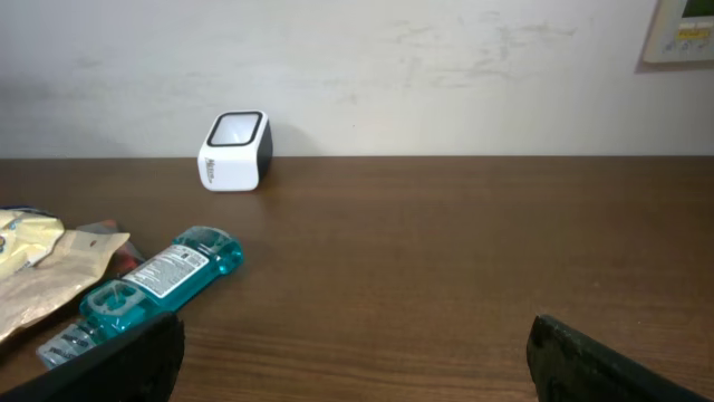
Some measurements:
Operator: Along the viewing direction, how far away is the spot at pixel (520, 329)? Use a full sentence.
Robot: Relative to the camera, the spot at pixel (520, 329) sits at a depth of 29.6 cm.
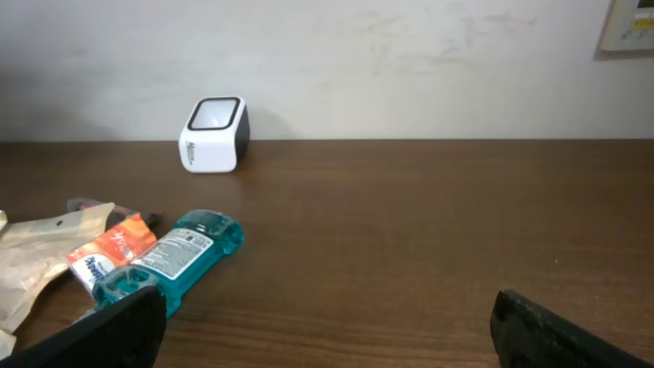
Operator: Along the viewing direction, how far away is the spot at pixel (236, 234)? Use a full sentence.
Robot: Relative to the camera, the spot at pixel (236, 234) sits at a depth of 36.5 cm.
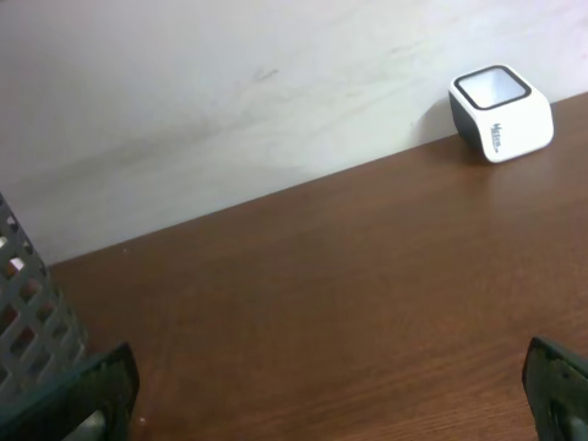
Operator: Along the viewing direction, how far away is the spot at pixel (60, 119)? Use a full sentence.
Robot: Relative to the camera, the spot at pixel (60, 119) sits at a depth of 61.1 cm.
